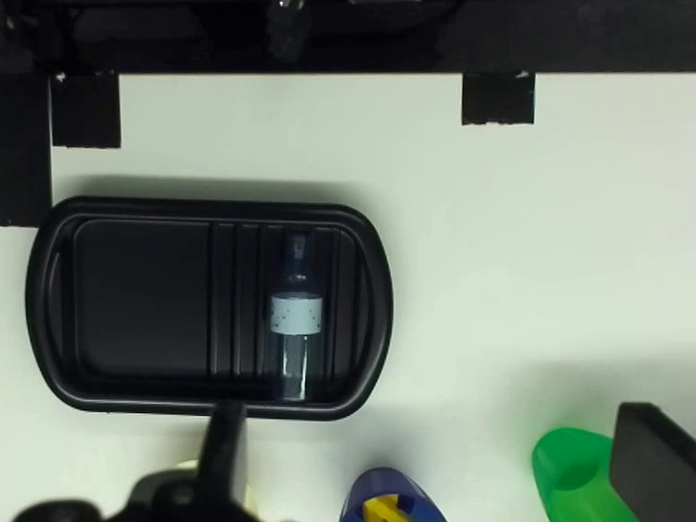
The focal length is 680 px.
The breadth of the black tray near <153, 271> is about 15.1 centimetres.
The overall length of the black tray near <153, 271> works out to 25.8 centimetres.
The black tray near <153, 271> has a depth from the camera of 50.5 centimetres.
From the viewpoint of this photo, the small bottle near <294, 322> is 47.0 centimetres away.
